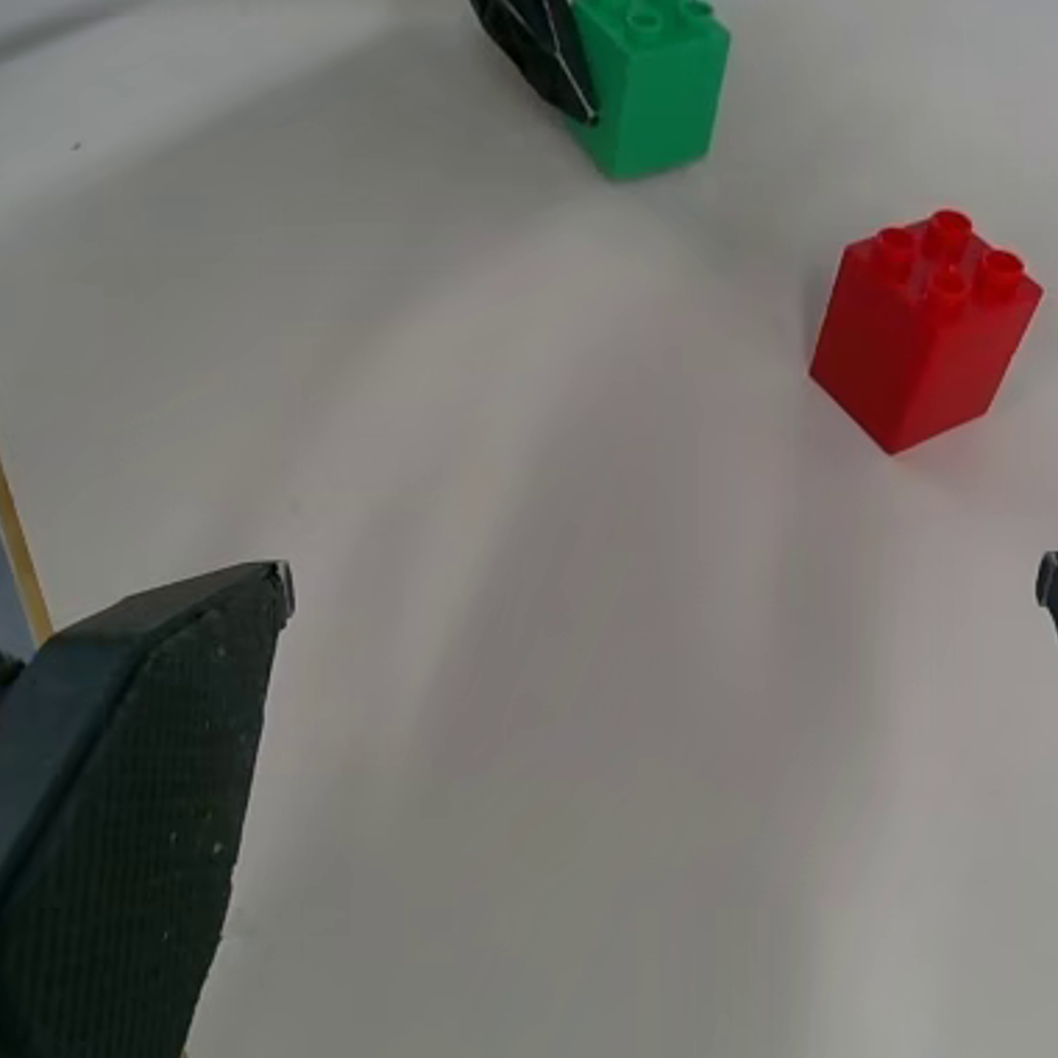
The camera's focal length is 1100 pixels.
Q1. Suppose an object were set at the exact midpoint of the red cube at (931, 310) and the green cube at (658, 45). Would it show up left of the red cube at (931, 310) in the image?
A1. yes

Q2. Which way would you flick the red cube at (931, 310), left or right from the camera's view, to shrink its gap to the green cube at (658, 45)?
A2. left

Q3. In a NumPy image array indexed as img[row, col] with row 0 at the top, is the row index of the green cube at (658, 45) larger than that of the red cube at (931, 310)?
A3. no

